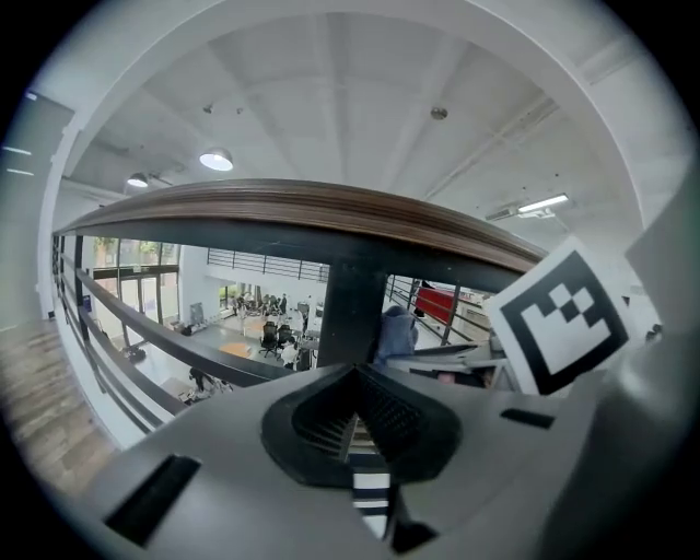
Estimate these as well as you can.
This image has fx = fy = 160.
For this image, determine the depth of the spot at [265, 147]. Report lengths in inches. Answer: 121.7 in.
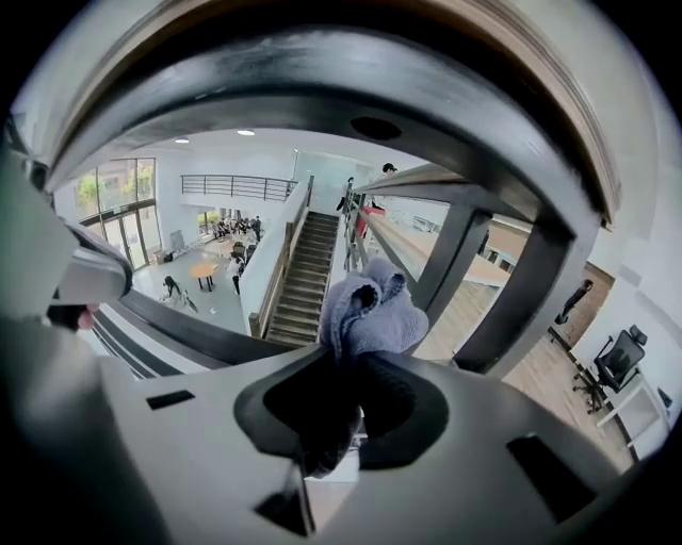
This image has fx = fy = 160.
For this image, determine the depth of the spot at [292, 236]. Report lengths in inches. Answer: 174.2 in.
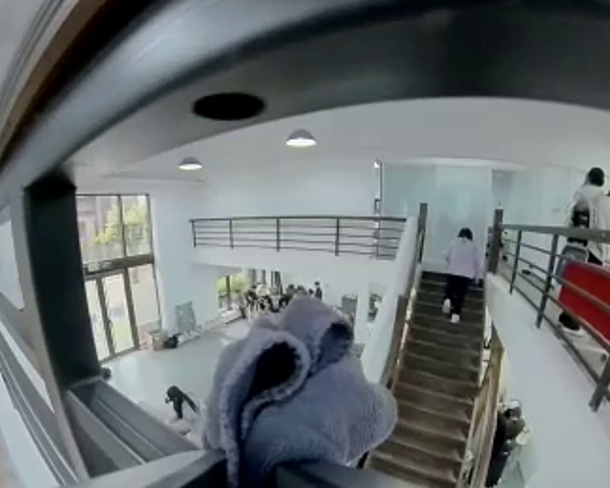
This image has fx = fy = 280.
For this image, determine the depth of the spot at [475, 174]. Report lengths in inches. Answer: 261.0 in.
